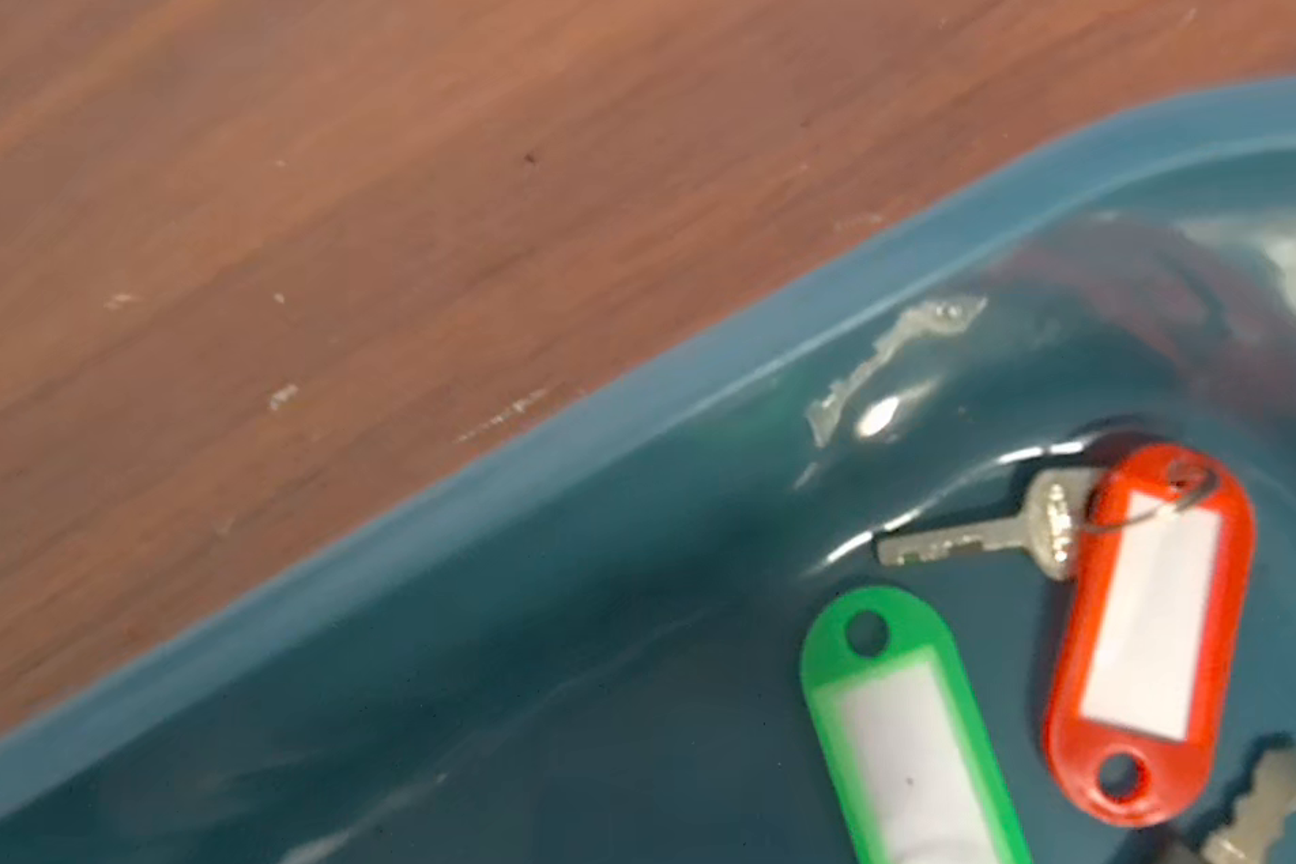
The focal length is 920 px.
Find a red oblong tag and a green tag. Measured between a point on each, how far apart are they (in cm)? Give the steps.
Red oblong tag: at (1164, 551), depth ≈ 11.9 cm
Green tag: at (937, 840), depth ≈ 11.7 cm
Difference in the image plane ≈ 4.5 cm
Depth difference = 11.9 - 11.7 = 0.2 cm
Total distance = √(difference in the image plane² + depth difference²) = √(4.5² + 0.2²) = 4.5 cm
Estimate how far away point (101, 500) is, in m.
0.148
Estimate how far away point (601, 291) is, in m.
0.145
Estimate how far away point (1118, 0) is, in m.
0.144
